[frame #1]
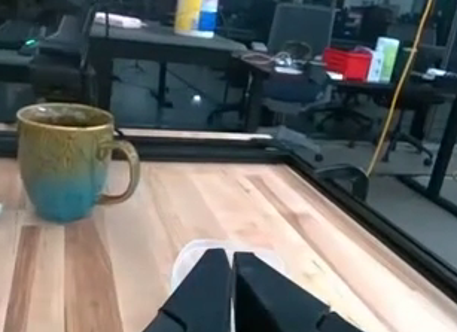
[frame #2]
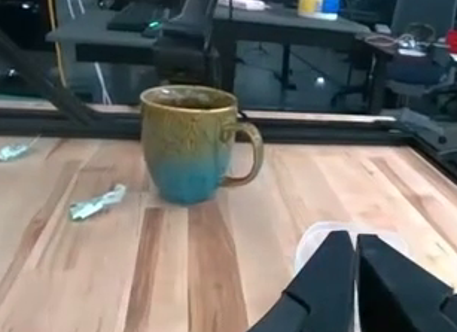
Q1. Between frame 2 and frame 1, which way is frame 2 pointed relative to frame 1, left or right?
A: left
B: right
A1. A

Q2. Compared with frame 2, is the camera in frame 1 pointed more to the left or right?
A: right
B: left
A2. A

